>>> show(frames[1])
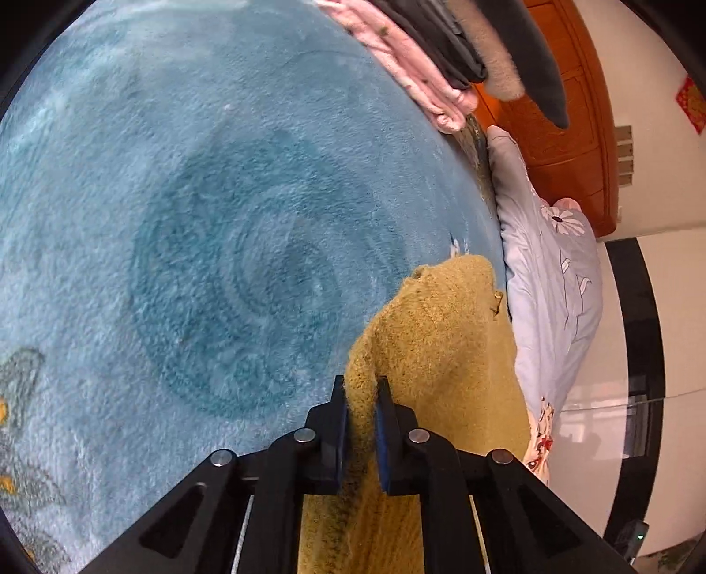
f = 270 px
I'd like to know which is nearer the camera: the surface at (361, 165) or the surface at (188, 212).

The surface at (188, 212)

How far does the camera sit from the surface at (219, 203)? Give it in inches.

About 3.6 inches

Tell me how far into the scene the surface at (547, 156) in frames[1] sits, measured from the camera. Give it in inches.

About 29.3 inches

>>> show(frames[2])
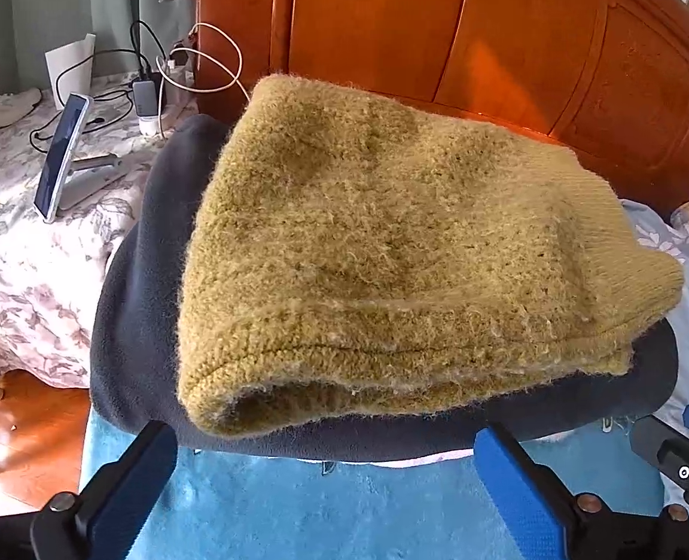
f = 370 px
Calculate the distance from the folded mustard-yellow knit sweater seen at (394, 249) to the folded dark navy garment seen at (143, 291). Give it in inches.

About 4.5 inches

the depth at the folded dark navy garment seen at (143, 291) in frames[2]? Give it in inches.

About 6.1 inches

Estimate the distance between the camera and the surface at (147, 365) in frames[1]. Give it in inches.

About 2.6 inches

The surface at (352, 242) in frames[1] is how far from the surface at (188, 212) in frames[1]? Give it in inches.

About 3.6 inches

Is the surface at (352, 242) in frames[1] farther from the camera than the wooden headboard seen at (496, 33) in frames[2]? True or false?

False

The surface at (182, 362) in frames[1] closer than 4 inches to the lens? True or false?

True

